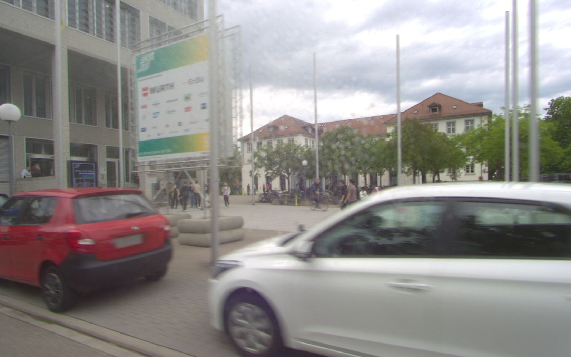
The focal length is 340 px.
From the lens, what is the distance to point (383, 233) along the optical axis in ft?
12.2

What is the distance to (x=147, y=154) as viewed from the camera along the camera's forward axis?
9.77 m

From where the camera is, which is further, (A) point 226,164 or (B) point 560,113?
(B) point 560,113

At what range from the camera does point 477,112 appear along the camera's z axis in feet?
166

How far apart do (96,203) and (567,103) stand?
64.6m

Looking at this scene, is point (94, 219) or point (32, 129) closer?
point (94, 219)

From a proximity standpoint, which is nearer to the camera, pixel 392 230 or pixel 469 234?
pixel 469 234

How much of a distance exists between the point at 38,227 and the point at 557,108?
67.1 metres

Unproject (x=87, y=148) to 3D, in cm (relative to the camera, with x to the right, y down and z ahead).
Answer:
(-1799, -264, 3090)

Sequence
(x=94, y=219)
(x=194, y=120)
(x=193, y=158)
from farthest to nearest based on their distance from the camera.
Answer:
(x=193, y=158) > (x=194, y=120) > (x=94, y=219)

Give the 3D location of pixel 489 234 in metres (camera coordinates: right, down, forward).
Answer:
(1.98, 0.53, 3.28)

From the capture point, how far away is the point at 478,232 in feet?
7.47

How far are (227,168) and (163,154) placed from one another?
74.7 inches

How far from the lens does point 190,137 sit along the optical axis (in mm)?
8910

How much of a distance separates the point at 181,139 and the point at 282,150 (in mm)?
19546

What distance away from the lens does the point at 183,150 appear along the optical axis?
906 centimetres

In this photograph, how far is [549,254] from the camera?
3000 millimetres

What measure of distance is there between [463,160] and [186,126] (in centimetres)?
2738

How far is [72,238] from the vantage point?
4.14 meters

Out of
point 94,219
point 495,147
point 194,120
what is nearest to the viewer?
point 94,219

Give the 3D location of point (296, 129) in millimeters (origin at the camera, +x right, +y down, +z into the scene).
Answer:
(2138, -9363, 67635)

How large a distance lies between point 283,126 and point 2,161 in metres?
53.6

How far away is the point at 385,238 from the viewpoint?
3733mm
